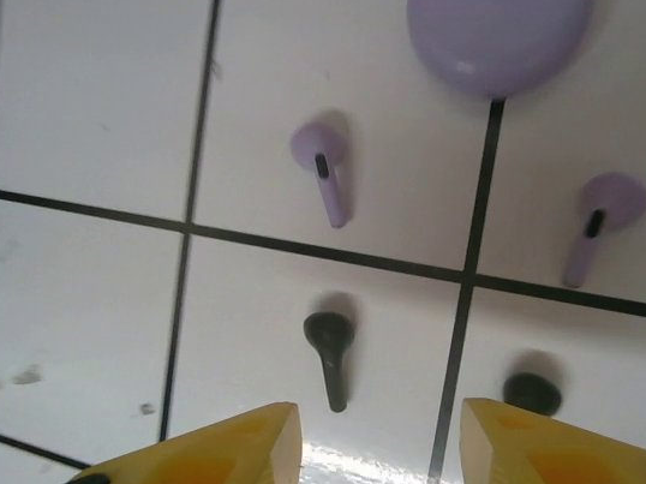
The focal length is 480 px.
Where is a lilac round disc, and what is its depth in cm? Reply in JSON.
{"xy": [501, 11], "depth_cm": 12.1}
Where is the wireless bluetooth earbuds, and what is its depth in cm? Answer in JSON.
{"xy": [330, 354], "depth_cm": 14.9}
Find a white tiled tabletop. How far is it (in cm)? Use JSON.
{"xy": [95, 101], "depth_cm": 17.7}
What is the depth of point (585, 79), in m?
0.135
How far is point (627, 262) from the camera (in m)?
0.133
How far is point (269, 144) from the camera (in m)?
0.160
